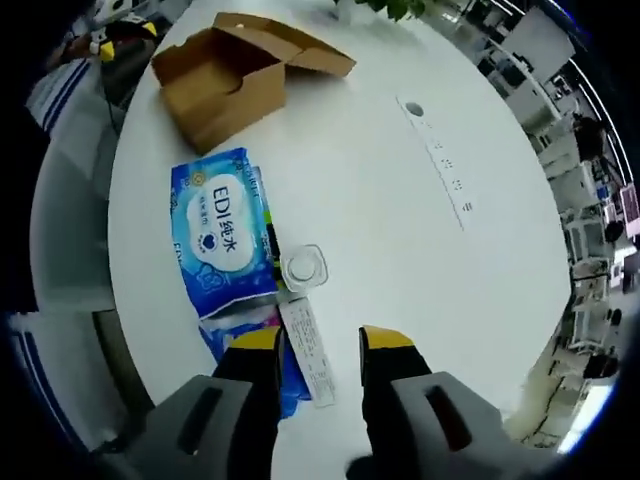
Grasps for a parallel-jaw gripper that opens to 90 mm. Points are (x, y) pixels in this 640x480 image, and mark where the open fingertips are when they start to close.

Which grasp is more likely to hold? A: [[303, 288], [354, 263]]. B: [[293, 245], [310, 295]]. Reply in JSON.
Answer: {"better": "B", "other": "finger_hits_object"}

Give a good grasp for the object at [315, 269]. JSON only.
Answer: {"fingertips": [[270, 279], [333, 261]]}

